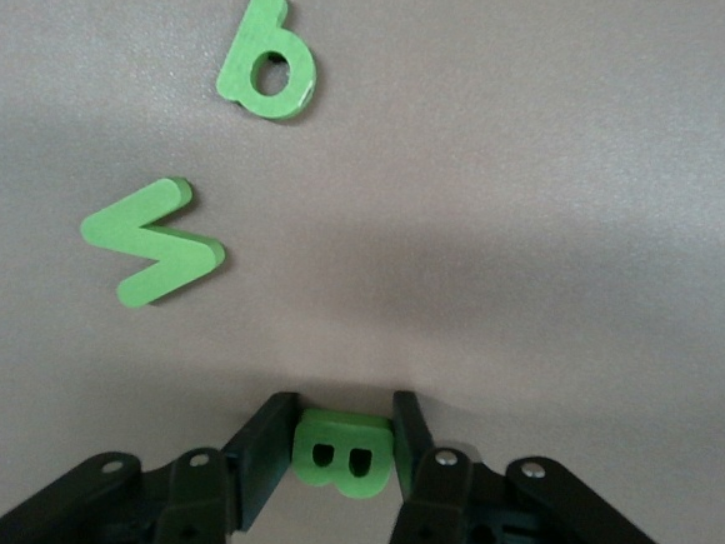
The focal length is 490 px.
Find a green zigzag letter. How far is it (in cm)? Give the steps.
Pixel: (124, 228)
Edge pixels: (129, 196), (177, 288)
Span in pixels = √((177 - 129)² + (288 - 196)²) = 104 px
Real span ≈ 2.9 cm
Depth = focal length · real span / span in pixels = 490 · 2.9 / 104 = 13.7 cm
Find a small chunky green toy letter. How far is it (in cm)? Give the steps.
Pixel: (260, 40)
Edge pixels: (235, 37), (315, 70)
Span in pixels = √((315 - 235)² + (70 - 37)²) = 87 px
Real span ≈ 2.3 cm
Depth = focal length · real span / span in pixels = 490 · 2.3 / 87 = 13.0 cm
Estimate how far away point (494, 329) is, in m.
0.152
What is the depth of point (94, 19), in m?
0.137
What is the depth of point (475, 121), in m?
0.142
